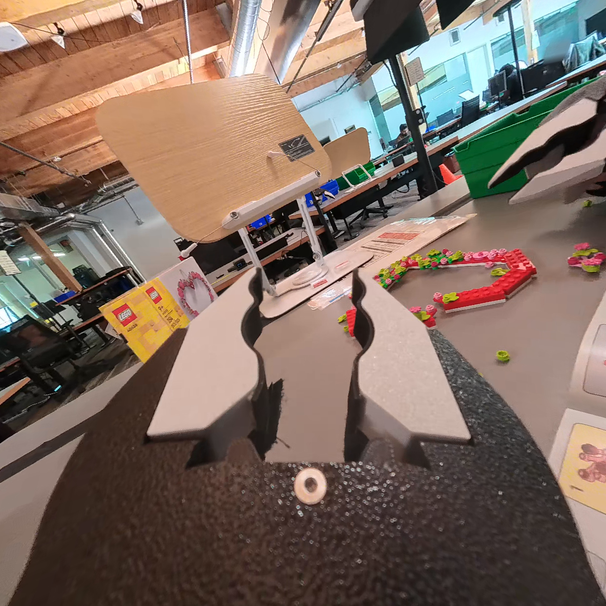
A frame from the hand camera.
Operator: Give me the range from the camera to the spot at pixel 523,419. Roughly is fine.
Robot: approx. 15 centimeters
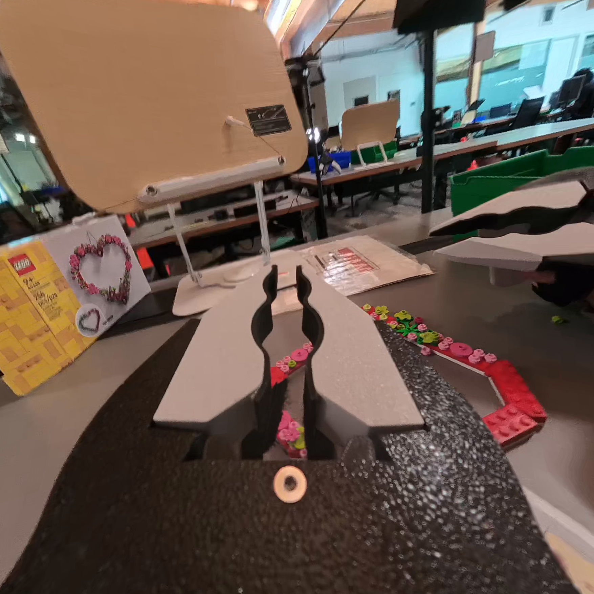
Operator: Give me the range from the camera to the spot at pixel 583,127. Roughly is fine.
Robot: approx. 191 centimeters
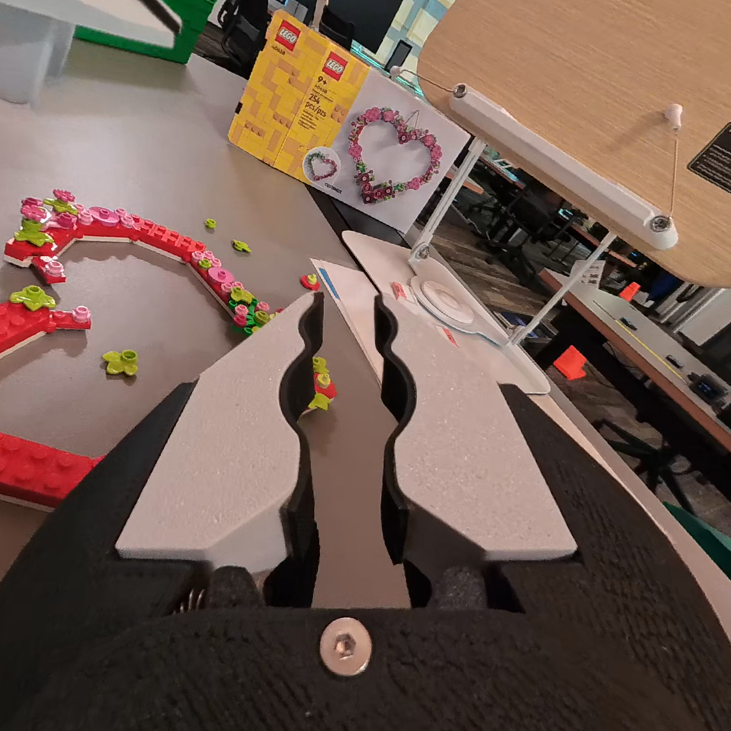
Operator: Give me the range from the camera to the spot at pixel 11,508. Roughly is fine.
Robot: approx. 14 centimeters
